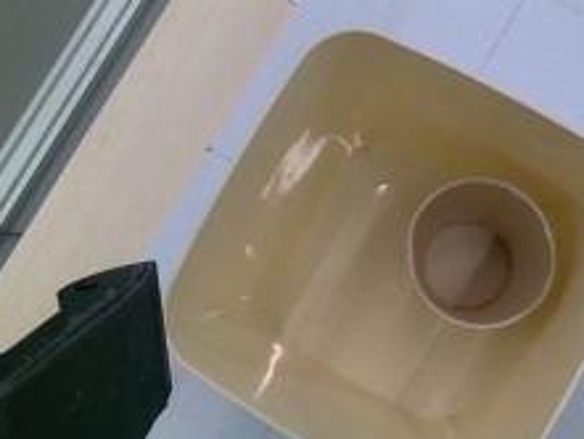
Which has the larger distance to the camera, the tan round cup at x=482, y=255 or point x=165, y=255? point x=165, y=255
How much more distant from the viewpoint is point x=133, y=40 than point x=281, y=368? about 88.3 cm
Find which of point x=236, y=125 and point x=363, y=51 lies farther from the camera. point x=236, y=125
